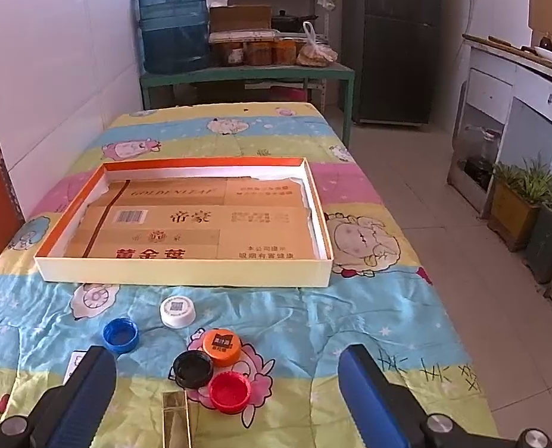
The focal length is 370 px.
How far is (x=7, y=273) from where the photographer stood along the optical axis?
33.5cm

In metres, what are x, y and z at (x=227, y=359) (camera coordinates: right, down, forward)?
(-0.035, 0.102, 0.262)

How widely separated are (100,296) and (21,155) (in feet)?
0.94

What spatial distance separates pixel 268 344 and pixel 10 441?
0.788 ft

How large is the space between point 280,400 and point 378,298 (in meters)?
0.14

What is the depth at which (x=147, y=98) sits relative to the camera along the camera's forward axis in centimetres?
127.5

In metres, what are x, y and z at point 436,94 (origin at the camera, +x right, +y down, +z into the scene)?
(1.212, -0.971, 2.416)

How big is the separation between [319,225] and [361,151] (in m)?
1.73

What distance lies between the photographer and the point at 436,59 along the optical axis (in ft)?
7.19

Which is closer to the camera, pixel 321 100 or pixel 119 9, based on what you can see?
pixel 119 9

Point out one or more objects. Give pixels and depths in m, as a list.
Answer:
- dark label [220,347]: 0.268 m
- counter [353,314]: 0.318 m

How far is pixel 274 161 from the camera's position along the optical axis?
1.692 ft

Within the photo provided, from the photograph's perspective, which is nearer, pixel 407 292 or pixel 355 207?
pixel 407 292

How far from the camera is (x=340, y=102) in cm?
262.0

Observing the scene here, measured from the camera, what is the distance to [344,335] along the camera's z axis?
0.30 m

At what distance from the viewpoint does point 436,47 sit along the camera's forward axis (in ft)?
7.02

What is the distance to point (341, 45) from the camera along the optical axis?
2.31 m

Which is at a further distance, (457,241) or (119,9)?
(457,241)
